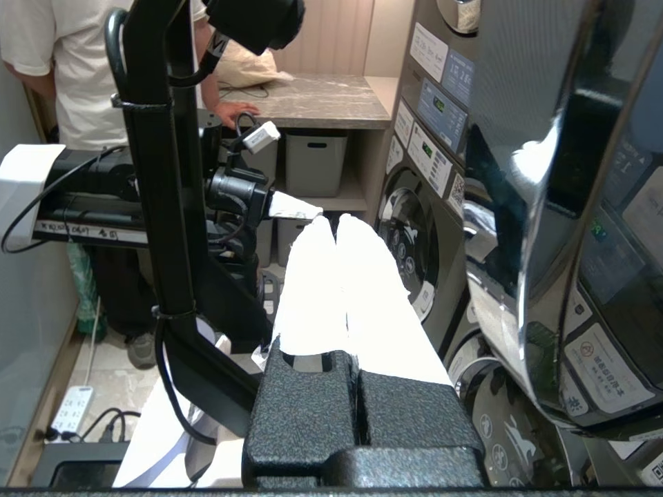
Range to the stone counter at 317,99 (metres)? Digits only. 1.80
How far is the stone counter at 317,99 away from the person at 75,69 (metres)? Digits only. 0.90
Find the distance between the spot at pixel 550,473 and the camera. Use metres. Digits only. 0.87
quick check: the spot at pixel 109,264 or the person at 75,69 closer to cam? person at 75,69
